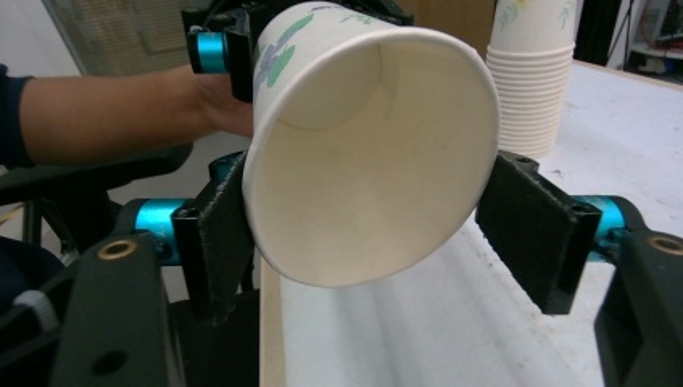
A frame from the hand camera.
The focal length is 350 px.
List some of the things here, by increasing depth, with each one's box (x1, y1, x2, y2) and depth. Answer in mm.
stack of paper cups: [486, 0, 577, 156]; 296 mm
black chair: [0, 144, 193, 253]; 407 mm

